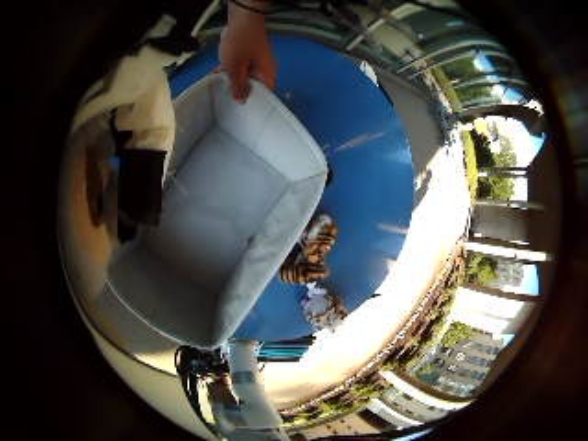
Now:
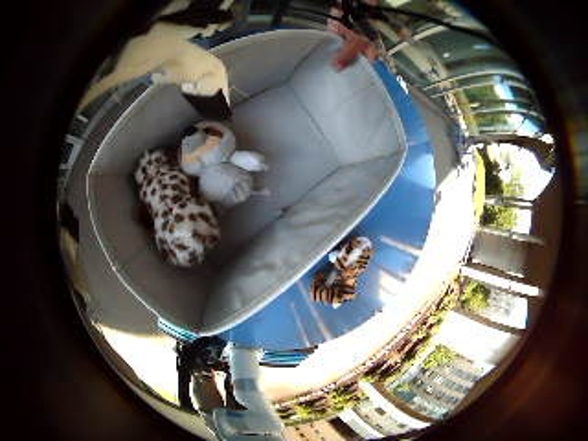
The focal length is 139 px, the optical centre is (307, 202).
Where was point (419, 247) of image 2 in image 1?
[406, 225]
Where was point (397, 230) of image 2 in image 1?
[372, 208]
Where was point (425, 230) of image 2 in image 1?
[408, 206]
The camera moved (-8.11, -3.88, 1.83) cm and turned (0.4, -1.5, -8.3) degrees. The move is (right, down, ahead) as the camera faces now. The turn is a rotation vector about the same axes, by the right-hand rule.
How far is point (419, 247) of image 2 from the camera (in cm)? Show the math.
Same point in image 1: (406, 225)
Lens distortion: too large to triangulate
Estimated depth ~ 51.3 cm
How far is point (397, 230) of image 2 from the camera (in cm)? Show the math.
Same point in image 1: (372, 208)
Lens distortion: too large to triangulate
Estimated depth ~ 41.6 cm
